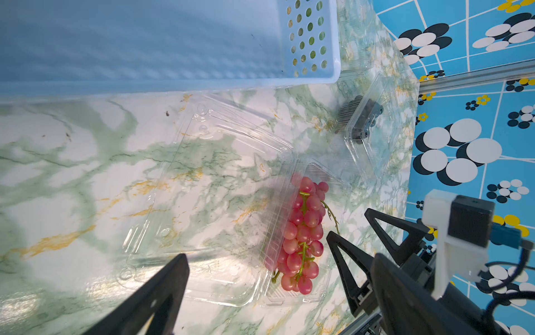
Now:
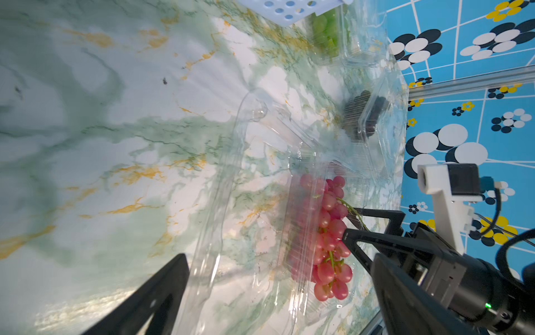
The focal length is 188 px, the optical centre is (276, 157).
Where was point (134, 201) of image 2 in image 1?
[147, 206]
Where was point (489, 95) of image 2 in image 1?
[507, 88]
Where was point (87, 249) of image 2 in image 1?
[117, 241]
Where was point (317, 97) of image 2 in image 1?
[308, 107]
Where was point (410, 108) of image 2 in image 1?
[421, 102]
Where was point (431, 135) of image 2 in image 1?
[442, 130]
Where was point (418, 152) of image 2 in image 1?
[428, 148]
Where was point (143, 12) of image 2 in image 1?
[149, 63]
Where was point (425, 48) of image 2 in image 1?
[434, 42]
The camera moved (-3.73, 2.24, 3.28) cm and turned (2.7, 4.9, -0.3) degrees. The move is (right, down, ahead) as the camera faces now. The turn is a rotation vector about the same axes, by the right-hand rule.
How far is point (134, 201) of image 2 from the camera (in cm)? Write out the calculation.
In image 1: (147, 206)
Lens distortion: small
Corrected for the turn = (147, 206) rotated by (-2.7, -4.9, 0.3) degrees = (119, 218)
Disparity in y = 218 - 201 = 17 px
Pixels from centre = 218 - 157 = 61 px
Depth = (focal length * move down - pixels from centre * move ahead) / disparity = (188 * 2.24 - 61 * 3.28) / 17 = (421.12 - 200.08) / 17 = 221.04 / 17 = 13.0 cm
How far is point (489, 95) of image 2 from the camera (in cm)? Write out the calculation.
In image 1: (507, 88)
Lens distortion: small
Corrected for the turn = (507, 88) rotated by (-2.7, -4.9, 0.3) degrees = (468, 105)
Disparity in x = 468 - 489 = -21 px
Pixels from centre = 468 - 276 = 192 px
Depth = (focal length * move right - pixels from centre * move ahead) / disparity = (188 * (-3.73) - 192 * 3.28) / (-21) = (-701.24 - 629.76) / (-21) = -1331 / (-21) = 63.4 cm
